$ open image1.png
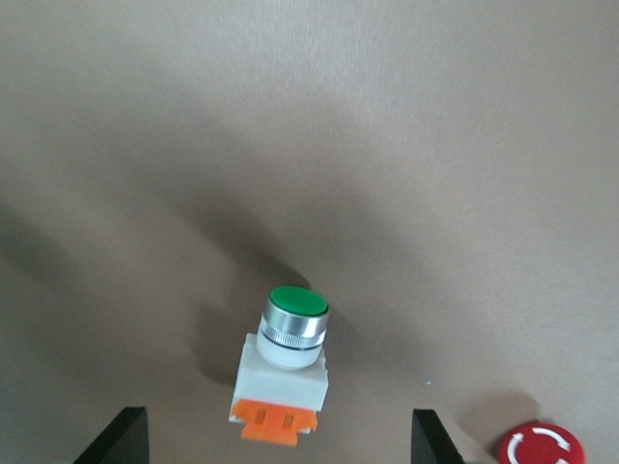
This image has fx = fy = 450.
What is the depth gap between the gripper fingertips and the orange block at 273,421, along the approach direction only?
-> 2.2 cm.
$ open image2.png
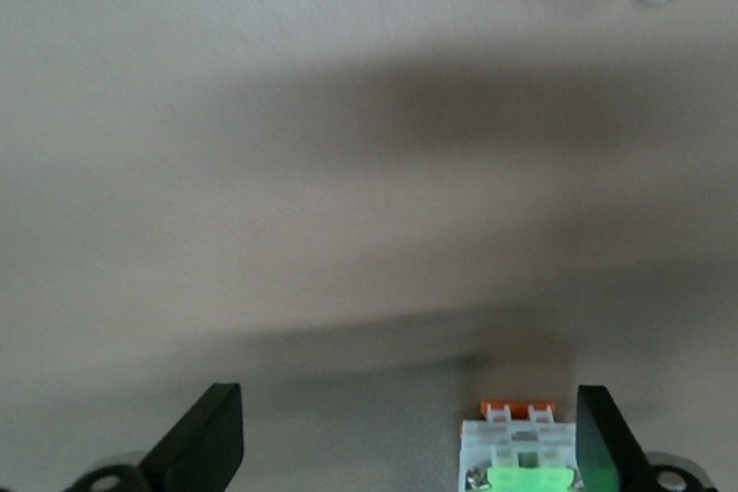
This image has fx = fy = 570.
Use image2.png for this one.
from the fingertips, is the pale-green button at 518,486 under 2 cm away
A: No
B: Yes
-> A
